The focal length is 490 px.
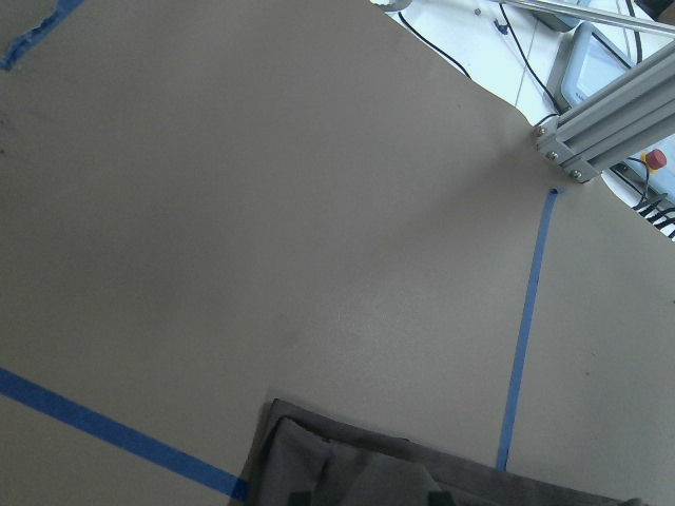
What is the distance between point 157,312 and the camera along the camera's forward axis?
274 mm

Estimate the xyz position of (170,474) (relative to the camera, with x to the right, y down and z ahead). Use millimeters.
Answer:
(-86, 112, 250)

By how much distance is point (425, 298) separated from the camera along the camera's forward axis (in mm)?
363

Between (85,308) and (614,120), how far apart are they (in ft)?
1.432

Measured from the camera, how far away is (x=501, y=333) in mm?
386

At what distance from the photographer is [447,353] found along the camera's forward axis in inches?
14.00

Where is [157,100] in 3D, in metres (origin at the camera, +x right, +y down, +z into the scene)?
(-0.117, -0.101, 0.318)

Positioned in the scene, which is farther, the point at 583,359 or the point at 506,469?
the point at 583,359

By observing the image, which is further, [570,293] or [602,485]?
[570,293]

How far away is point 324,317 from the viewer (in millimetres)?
320

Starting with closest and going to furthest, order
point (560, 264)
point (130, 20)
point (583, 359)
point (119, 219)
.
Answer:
point (119, 219)
point (130, 20)
point (583, 359)
point (560, 264)

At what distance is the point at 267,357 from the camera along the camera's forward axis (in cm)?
29.4

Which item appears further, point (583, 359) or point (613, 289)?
point (613, 289)

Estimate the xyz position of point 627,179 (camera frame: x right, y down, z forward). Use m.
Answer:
(0.426, -0.112, 0.721)

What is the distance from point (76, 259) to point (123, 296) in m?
0.031

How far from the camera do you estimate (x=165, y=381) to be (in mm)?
264

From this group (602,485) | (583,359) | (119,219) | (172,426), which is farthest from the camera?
(583,359)

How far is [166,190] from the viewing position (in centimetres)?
30.1

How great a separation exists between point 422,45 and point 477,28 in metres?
0.295

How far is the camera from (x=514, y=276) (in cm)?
41.3

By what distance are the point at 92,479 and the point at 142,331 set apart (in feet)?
0.245

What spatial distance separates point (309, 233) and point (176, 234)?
0.088m

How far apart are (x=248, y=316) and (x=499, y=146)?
29.9cm
